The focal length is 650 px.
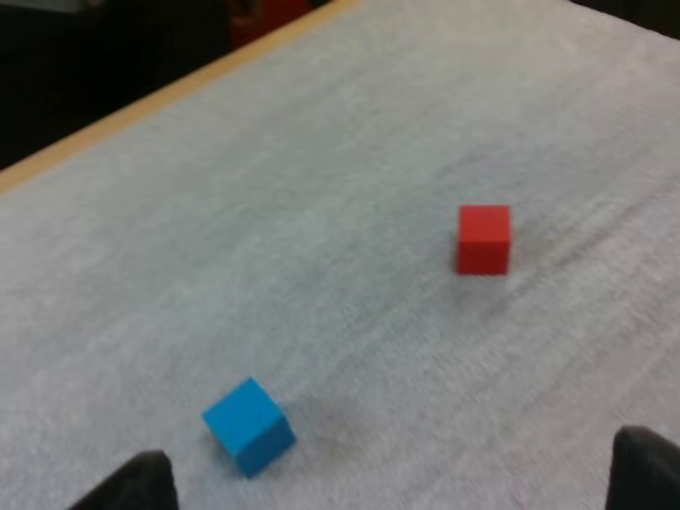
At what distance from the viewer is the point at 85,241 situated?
50.6cm

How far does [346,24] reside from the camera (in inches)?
28.02

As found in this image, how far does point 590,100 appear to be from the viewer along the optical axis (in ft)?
1.846

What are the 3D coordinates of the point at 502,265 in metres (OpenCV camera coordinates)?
(0.102, -0.001, 0.447)

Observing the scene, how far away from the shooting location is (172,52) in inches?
30.10

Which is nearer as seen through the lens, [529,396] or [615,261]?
[529,396]

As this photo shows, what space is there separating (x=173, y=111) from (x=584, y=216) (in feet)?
1.296

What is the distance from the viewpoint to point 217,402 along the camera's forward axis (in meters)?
0.368

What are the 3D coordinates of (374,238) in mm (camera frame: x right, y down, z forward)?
(16, -21, 495)

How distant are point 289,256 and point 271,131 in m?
0.174

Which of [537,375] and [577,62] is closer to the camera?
[537,375]

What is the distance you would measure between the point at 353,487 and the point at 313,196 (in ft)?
0.830

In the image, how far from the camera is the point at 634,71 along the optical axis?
0.578 m

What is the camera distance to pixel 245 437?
0.352 metres

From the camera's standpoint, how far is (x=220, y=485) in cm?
36.7

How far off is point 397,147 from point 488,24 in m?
0.200

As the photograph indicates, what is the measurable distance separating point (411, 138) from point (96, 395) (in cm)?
32.9

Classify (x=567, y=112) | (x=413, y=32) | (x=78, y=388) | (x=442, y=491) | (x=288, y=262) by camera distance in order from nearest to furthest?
1. (x=442, y=491)
2. (x=78, y=388)
3. (x=288, y=262)
4. (x=567, y=112)
5. (x=413, y=32)

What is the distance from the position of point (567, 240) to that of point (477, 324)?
0.332ft

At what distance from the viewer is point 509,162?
53.1cm

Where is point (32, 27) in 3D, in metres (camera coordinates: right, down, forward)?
(-0.353, -0.263, 0.714)

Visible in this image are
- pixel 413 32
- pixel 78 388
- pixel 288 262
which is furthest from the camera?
pixel 413 32

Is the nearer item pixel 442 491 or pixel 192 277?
pixel 442 491
